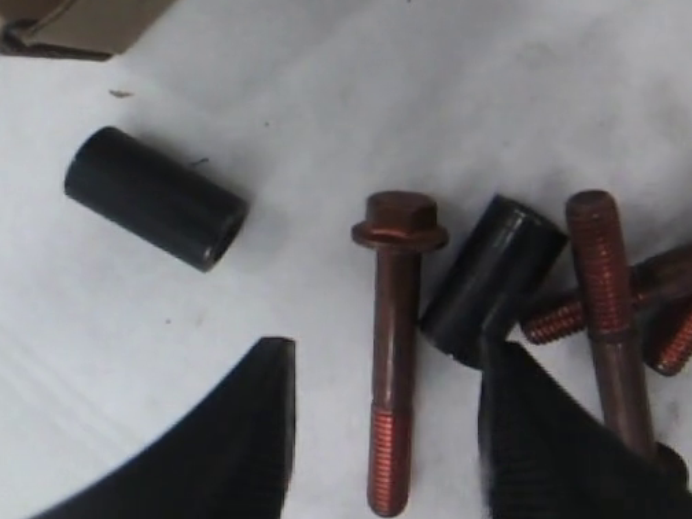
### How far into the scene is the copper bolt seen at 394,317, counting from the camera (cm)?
14.8 cm

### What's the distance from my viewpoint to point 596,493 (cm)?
7.3 cm

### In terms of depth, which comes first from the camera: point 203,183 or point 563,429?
Point 563,429

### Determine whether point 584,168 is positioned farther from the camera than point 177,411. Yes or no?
No

